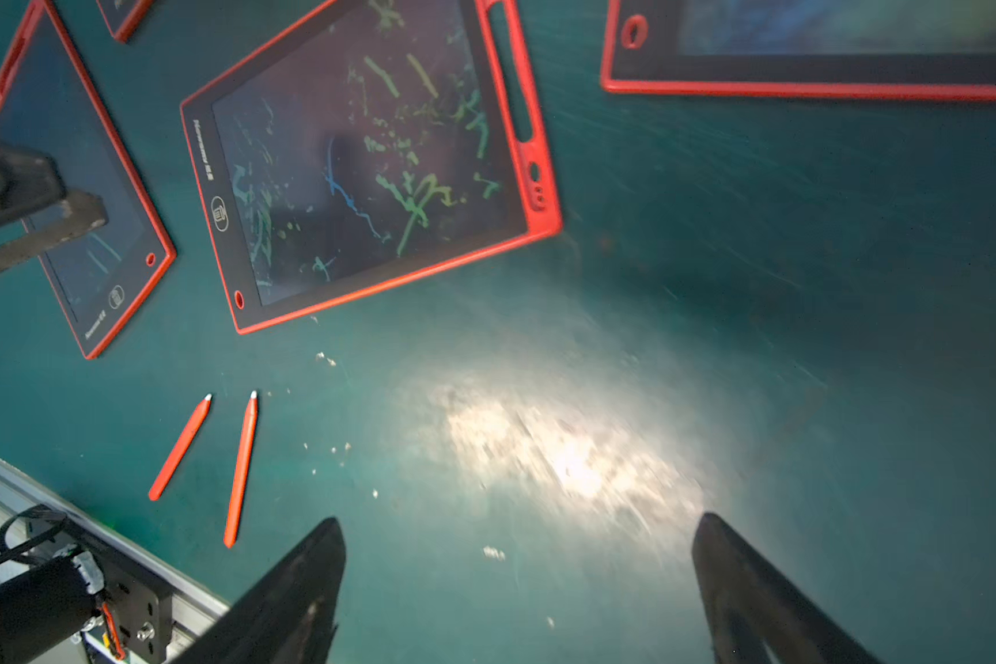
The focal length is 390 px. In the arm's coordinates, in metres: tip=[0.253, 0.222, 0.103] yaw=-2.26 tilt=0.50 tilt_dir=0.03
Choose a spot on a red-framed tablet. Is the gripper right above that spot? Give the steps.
Red-framed tablet: at (369, 176)
Spot straight below the gripper: (589, 425)
Gap right in the image ~ -0.120 m
Gap up in the image ~ 0.116 m
Image right, in the arm's axes = (cos(yaw), sin(yaw)) = (cos(-2.26), sin(-2.26)) = (-0.636, -0.772)
Image up, in the arm's axes = (-sin(yaw), cos(yaw)) = (0.772, -0.636)
Move = gap right * image right + gap up * image up = -0.120 * (-0.636, -0.772) + 0.116 * (0.772, -0.636) = (0.166, 0.019) m
Goal = tip + move = (0.253, 0.222) + (0.166, 0.019) = (0.419, 0.241) m
Distance to move = sqrt(0.166**2 + 0.019**2) = 0.167 m
Lined up (within 0.02 m)? 0.167 >= 0.02, so no
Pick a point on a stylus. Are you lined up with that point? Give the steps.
Stylus: at (250, 409)
Spot straight below the gripper: (589, 425)
Gap right in the image ~ -0.222 m
Gap up in the image ~ -0.015 m (measured parallel to the ground, though from here the point appears above the landing spot)
Image right, in the arm's axes = (cos(yaw), sin(yaw)) = (cos(-2.26), sin(-2.26)) = (-0.636, -0.772)
Image up, in the arm's axes = (-sin(yaw), cos(yaw)) = (0.772, -0.636)
Move = gap right * image right + gap up * image up = -0.222 * (-0.636, -0.772) + (-0.015) * (0.772, -0.636) = (0.130, 0.181) m
Goal = tip + move = (0.253, 0.222) + (0.130, 0.181) = (0.383, 0.403) m
Distance to move = sqrt(0.130**2 + 0.181**2) = 0.223 m
Lined up (within 0.02 m)? 0.223 >= 0.02, so no
